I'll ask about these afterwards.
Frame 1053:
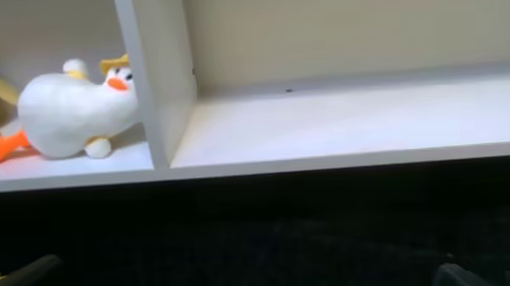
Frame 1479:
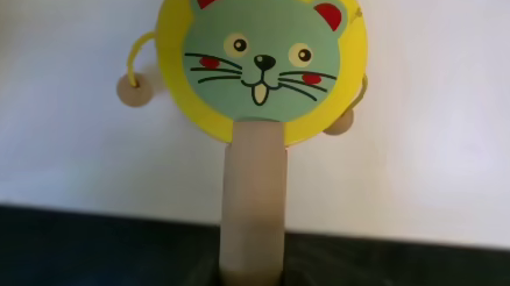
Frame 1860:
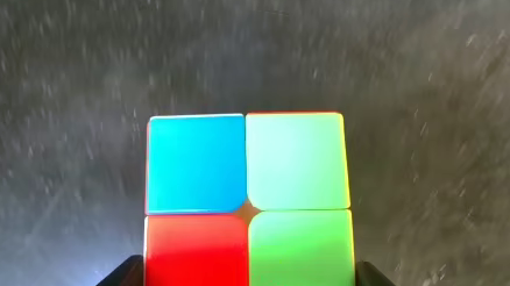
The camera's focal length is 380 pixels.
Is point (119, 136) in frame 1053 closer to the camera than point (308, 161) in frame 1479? no
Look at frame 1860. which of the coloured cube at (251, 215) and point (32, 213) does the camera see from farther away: point (32, 213)
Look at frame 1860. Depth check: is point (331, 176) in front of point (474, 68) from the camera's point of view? yes
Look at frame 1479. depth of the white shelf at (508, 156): 7.4 inches
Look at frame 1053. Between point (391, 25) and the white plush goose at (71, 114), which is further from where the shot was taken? point (391, 25)
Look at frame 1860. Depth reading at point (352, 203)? 6.6 inches
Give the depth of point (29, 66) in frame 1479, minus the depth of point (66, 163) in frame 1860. -1.0 inches
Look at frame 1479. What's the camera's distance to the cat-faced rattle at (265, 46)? 3.6 inches
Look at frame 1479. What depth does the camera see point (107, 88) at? 5.7 inches
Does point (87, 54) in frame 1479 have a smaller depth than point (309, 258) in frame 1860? no
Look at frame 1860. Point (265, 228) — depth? 3.4 inches
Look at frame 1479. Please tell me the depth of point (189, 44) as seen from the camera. 3.6 inches
